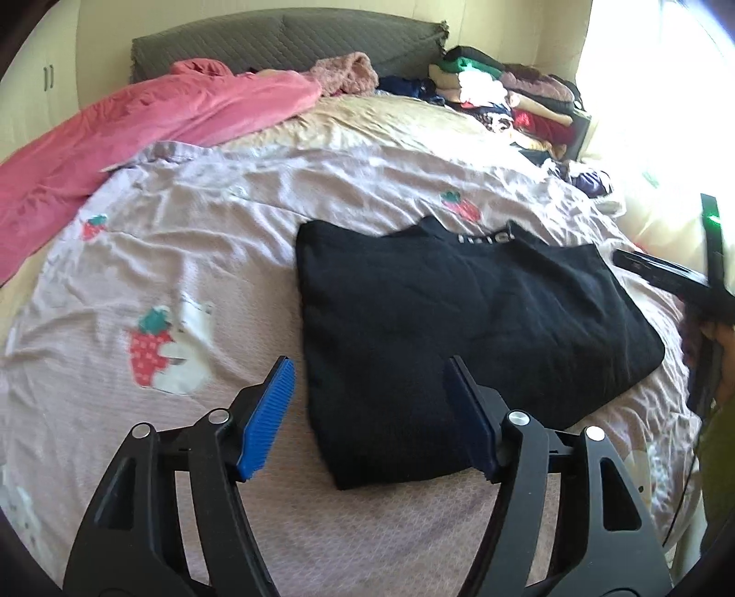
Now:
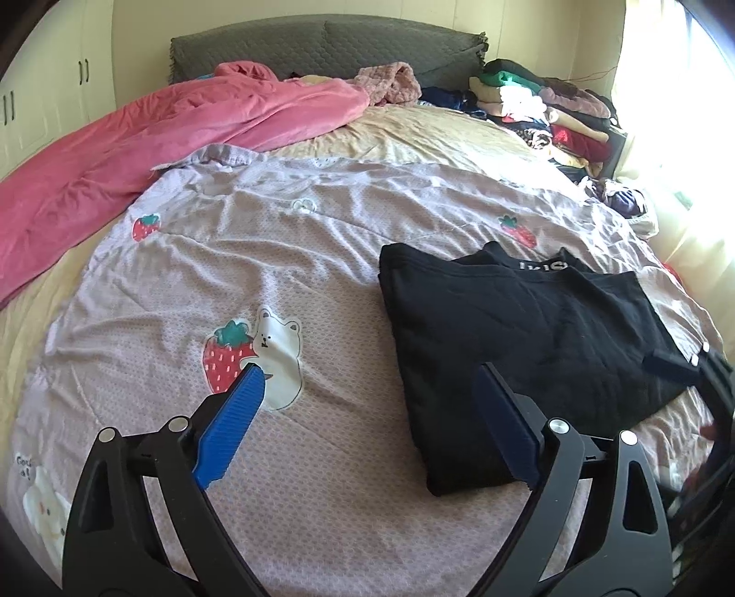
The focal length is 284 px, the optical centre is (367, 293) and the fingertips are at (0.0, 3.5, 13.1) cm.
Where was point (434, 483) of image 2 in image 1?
[340, 474]
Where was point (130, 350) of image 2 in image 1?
[70, 344]
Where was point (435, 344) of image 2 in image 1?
[343, 322]
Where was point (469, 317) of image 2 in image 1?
[387, 292]
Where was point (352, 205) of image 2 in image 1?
[280, 188]
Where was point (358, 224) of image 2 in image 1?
[283, 207]
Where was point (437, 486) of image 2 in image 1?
[343, 477]
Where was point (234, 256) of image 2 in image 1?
[162, 246]
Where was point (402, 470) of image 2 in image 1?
[305, 458]
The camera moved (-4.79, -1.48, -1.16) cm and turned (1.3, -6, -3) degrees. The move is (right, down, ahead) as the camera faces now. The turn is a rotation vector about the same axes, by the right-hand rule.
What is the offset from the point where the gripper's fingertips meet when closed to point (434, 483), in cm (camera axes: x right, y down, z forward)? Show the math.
In image 1: (340, 474)
Lens distortion: too large to triangulate
Estimated depth ≈ 14.0 cm
Right of the camera ≈ 4.1 cm
Down from the camera ≈ 11.5 cm
Offset = (right, down, depth) − fingertips = (4.1, 11.5, 14.0) − (0.0, 3.5, 13.1) = (4.1, 8.0, 0.9) cm
Between the fingers? no
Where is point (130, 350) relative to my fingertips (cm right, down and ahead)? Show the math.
In image 1: (70, 344)
Lens distortion: too large to triangulate
Estimated depth ≈ 19.0 cm
Right of the camera ≈ -21.9 cm
Down from the camera ≈ 5.3 cm
Offset = (right, down, depth) − fingertips = (-21.9, 5.3, 19.0) − (0.0, 3.5, 13.1) = (-21.9, 1.8, 5.9) cm
Between the fingers? no
